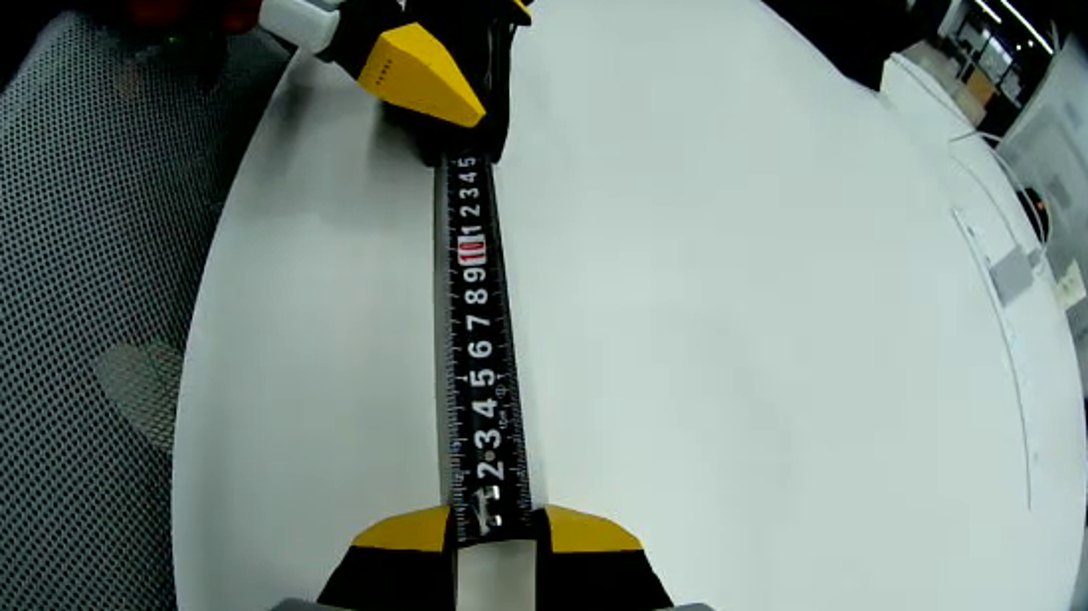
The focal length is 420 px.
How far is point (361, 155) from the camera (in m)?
0.194
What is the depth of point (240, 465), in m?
0.129
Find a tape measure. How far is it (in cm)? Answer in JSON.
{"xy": [490, 500], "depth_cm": 10.8}
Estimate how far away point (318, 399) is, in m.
0.142
